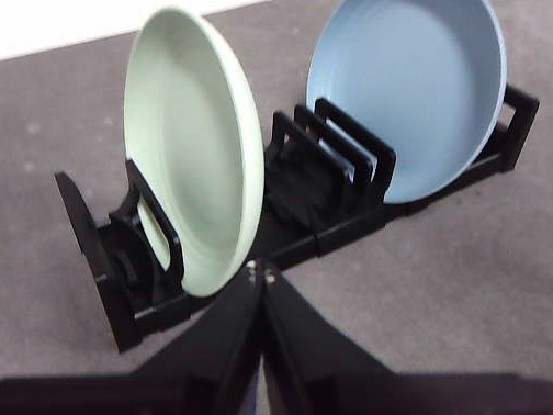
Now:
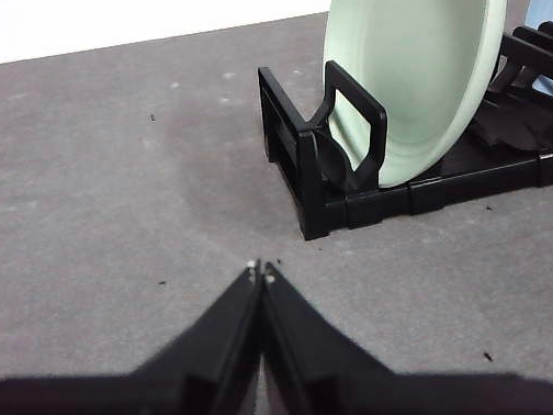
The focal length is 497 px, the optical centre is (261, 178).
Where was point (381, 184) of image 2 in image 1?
[187, 290]
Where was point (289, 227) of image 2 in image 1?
[104, 339]
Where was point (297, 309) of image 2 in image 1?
on the gripper
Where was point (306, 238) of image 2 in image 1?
[121, 350]
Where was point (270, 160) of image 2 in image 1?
[82, 252]
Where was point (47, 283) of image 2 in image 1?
out of view
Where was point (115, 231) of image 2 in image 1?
out of view
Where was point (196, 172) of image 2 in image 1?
[3, 277]
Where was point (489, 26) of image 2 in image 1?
[250, 190]
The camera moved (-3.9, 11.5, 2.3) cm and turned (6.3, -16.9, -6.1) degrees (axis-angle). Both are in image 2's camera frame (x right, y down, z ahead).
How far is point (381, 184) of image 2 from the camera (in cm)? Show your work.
In image 1: (187, 290)
Lens distortion: small
Corrected for the turn = (187, 290) rotated by (-6.3, 16.9, 6.1) degrees = (320, 348)
Shift in y = 348 − 184 = 164 px
Pixels from centre = 348 − 178 = 170 px
Depth = (focal length × move down − pixels from centre × move ahead) ÷ shift = (497 × 11.5 − 170 × 2.3) ÷ 164 = (5715.5 − 391) ÷ 164 = 5324.5 ÷ 164 = 32.5 cm
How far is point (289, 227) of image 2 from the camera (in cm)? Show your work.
In image 1: (104, 339)
Lens distortion: small
Corrected for the turn = (104, 339) rotated by (-6.3, 16.9, 6.1) degrees = (234, 382)
Shift in y = 382 − 227 = 155 px
Pixels from centre = 382 − 178 = 204 px
Depth = (focal length × move down − pixels from centre × move ahead) ÷ shift = (497 × 11.5 − 204 × 2.3) ÷ 155 = (5715.5 − 469.2) ÷ 155 = 5246.3 ÷ 155 = 33.8 cm
